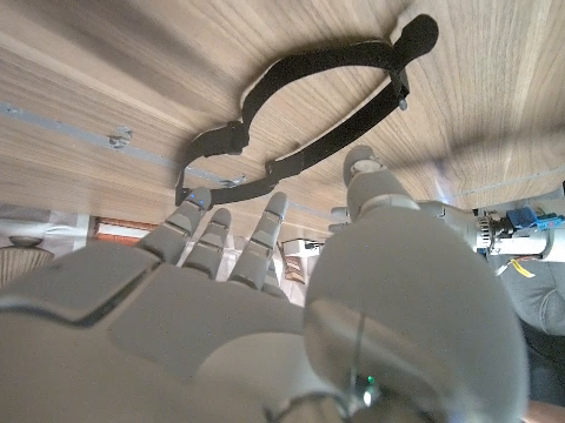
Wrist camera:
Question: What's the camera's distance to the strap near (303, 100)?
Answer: 9.8 in

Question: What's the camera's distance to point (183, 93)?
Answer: 8.8 in

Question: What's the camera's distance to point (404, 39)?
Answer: 7.6 in

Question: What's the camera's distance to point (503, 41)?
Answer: 8.6 in

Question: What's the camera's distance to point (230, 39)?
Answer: 7.2 in

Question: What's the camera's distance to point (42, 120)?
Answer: 9.1 in

